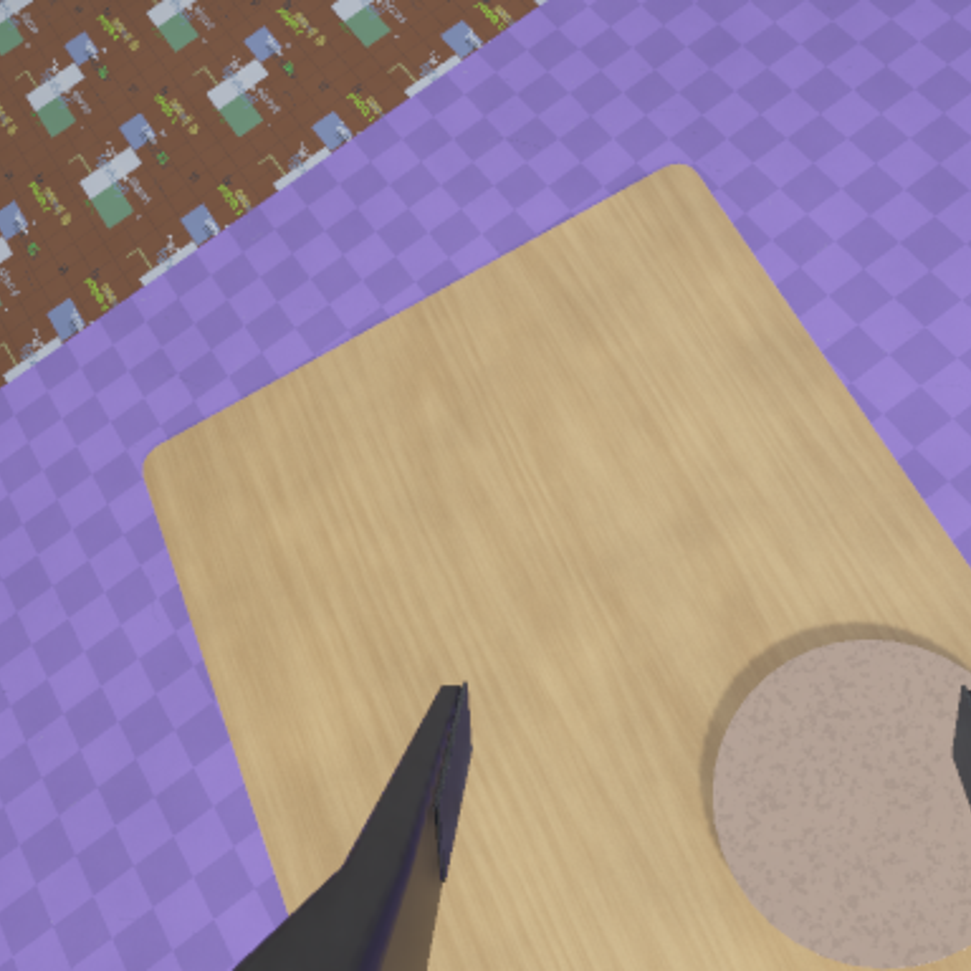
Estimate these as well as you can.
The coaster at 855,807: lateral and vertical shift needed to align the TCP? Right: 5.0 cm; down: 11.9 cm
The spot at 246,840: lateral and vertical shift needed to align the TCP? Left: 13.0 cm; down: 15.5 cm
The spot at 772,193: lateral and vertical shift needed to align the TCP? Right: 3.5 cm; up: 1.3 cm
